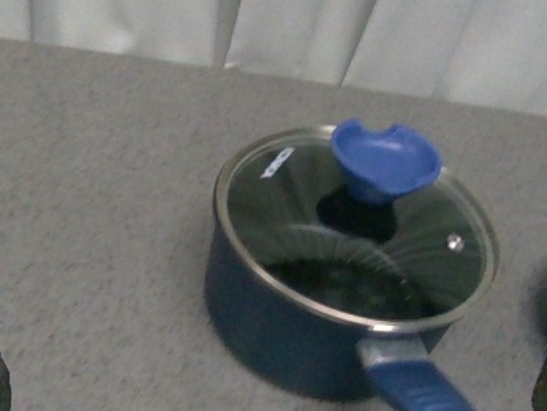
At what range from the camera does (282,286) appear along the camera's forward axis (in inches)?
12.76

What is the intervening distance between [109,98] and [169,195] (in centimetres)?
14.1

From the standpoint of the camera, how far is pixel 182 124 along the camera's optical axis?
22.50 inches

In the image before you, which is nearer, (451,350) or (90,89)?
(451,350)

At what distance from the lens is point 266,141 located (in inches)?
16.24

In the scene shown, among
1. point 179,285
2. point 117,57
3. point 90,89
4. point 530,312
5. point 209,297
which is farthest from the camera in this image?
point 117,57

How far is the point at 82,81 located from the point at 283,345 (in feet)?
1.183

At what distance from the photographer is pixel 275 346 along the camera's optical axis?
35.1 centimetres

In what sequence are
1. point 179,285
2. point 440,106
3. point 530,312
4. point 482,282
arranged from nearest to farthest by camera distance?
1. point 482,282
2. point 179,285
3. point 530,312
4. point 440,106

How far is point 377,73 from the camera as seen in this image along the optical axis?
675mm

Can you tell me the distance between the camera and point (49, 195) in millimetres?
464

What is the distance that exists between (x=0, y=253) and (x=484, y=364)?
0.335 metres

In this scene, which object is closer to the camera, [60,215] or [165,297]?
[165,297]

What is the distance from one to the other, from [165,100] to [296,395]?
325 mm

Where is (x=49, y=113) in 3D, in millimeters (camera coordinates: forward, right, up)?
(543, -196, 81)

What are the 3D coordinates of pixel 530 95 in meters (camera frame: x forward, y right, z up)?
(0.711, 0.271, 0.115)

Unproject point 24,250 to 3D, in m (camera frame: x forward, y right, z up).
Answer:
(0.415, -0.170, -0.030)

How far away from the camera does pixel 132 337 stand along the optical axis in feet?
1.254

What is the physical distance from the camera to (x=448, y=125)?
2.190 ft

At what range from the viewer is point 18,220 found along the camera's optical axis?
0.437 meters

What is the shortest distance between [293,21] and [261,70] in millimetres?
61

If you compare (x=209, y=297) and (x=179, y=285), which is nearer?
(x=209, y=297)

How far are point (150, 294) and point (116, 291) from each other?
2.3 centimetres
